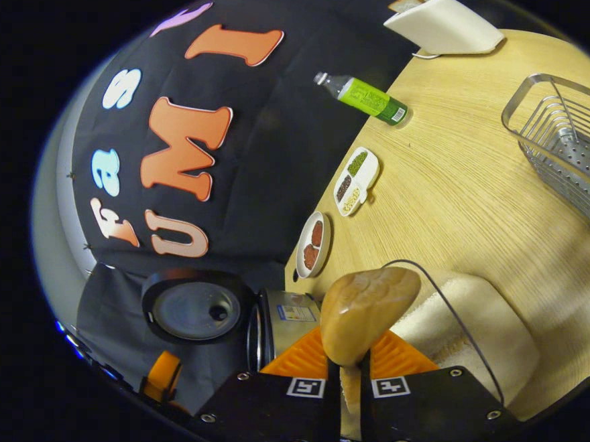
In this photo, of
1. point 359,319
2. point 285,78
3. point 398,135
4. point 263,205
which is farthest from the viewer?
point 263,205

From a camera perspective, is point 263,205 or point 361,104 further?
point 263,205

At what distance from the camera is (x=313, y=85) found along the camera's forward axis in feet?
1.654

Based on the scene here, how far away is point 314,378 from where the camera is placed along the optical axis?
0.237 feet

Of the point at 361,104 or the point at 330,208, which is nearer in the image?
the point at 361,104

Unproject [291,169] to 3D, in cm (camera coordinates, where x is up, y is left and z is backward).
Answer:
(19.4, 1.7, -69.6)

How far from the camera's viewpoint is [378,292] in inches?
2.98

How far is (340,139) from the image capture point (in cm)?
62.3

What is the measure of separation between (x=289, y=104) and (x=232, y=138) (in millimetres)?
209

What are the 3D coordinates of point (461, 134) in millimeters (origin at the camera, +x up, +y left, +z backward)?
(146, -225, -211)

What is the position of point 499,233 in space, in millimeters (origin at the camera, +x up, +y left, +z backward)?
(-13, -197, -139)

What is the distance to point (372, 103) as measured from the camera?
12.68 inches

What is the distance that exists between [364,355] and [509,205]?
209mm

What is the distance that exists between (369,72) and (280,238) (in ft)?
2.517

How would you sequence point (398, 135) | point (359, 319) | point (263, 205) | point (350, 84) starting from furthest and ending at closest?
point (263, 205)
point (398, 135)
point (350, 84)
point (359, 319)

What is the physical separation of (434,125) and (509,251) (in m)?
0.271

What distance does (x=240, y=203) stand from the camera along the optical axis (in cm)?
77.3

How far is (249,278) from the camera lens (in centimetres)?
102.7

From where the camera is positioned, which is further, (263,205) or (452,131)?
(263,205)

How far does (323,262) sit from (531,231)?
468 mm

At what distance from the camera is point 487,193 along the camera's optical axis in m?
0.163

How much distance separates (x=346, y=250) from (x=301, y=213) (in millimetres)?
388

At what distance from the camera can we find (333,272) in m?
0.486
